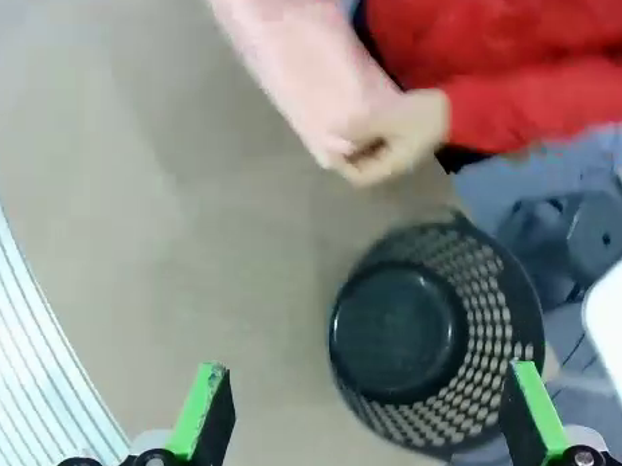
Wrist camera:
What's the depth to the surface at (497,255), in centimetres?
51.4 cm.
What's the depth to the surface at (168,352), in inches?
24.8 in.
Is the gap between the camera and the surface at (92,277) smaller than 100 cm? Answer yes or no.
Yes.
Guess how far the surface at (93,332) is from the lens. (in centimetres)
62.2 cm.
